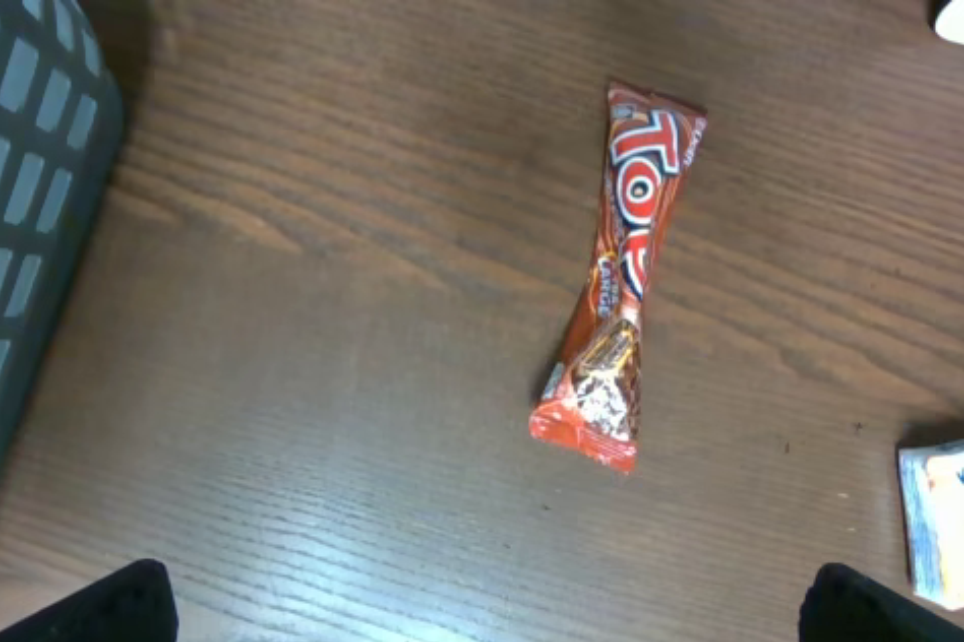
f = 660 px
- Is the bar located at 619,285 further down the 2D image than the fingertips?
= No.
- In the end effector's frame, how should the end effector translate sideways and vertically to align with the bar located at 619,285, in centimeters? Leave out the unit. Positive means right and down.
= [6.2, 2.9]
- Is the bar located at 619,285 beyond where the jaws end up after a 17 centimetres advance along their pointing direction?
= Yes.
